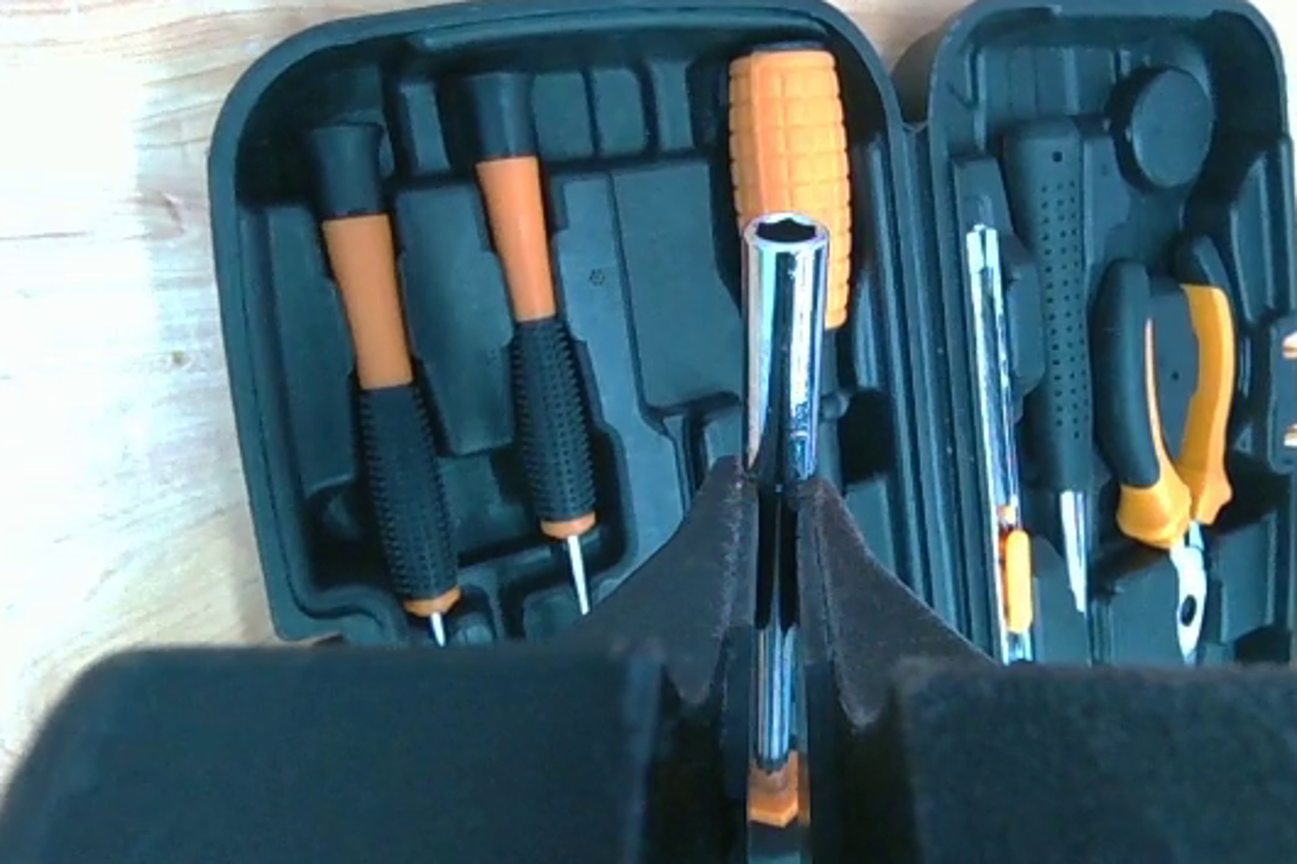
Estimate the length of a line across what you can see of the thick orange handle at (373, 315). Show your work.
True size ≈ 3.1 cm
Edge pixels: (354, 217), (387, 385)
Size in the image = √((387 − 354)² + (385 − 217)²) = 171 px
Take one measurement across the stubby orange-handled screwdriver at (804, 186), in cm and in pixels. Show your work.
True size ≈ 2.5 cm
Edge pixels: (736, 193), (848, 183)
Size in the image = √((848 − 736)² + (193 − 183)²) = 112 px
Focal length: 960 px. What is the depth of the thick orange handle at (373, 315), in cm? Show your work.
Distance from the camera = focal length × true size ÷ size in the image = 960 × 3.1 ÷ 171 = 17.4 cm
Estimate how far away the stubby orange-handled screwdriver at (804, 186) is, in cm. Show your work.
Distance from the camera = focal length × true size ÷ size in the image = 960 × 2.5 ÷ 112 = 21.4 cm
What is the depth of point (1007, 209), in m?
0.26
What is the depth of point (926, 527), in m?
0.24
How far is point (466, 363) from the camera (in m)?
0.18
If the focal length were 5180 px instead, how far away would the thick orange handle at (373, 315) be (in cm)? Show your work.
Distance from the camera = focal length × true size ÷ size in the image = 5180 × 3.1 ÷ 171 = 93.9 cm
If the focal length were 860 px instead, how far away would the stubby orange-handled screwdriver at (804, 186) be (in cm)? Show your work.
Distance from the camera = focal length × true size ÷ size in the image = 860 × 2.5 ÷ 112 = 19.2 cm
